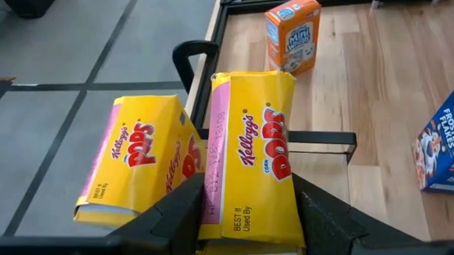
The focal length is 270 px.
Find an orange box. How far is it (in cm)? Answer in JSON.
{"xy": [292, 18], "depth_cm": 39.1}
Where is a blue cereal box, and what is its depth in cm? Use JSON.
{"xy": [448, 141], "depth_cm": 28.3}
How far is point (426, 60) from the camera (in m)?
0.447
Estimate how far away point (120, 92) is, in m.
1.894
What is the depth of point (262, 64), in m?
0.524
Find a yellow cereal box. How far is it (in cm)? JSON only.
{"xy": [249, 199], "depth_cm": 8.2}
